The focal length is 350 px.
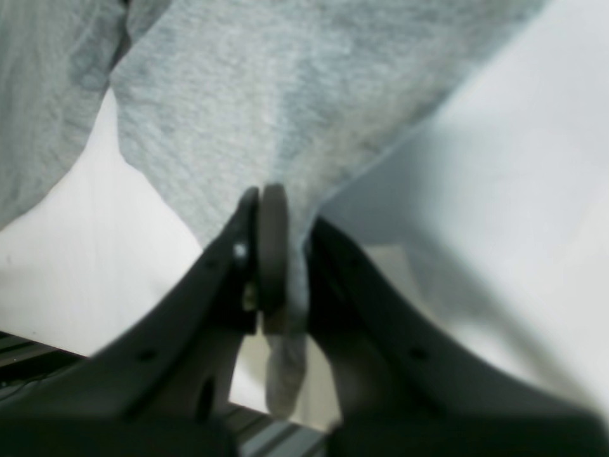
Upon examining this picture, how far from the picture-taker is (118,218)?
0.194 m

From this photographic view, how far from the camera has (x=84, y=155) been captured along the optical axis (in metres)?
0.219

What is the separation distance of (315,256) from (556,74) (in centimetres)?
6.2

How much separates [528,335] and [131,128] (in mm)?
160

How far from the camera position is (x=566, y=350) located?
0.239ft

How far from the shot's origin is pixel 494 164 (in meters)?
0.078

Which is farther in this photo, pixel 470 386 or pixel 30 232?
pixel 30 232

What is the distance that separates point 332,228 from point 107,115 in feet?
0.558

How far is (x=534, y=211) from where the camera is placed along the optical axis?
0.244 feet

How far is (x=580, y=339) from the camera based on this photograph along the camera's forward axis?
0.071 m

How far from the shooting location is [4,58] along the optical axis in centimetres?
30.5

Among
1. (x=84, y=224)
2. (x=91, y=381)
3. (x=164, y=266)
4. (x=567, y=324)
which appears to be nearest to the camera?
(x=91, y=381)

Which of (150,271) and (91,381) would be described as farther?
(150,271)

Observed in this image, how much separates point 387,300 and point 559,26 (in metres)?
0.062

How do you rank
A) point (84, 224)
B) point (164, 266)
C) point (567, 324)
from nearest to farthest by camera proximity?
point (567, 324)
point (164, 266)
point (84, 224)

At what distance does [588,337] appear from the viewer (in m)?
0.071

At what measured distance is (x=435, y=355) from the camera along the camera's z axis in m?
0.060

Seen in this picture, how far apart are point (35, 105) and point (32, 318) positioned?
210 millimetres

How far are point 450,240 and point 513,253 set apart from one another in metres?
0.013

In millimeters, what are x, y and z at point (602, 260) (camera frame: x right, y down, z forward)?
(56, 6, 68)

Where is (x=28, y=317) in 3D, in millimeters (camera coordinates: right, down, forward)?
(-283, 91, 339)

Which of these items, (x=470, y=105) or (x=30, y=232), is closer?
(x=470, y=105)

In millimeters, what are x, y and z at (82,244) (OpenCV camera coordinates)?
(-155, 11, 233)
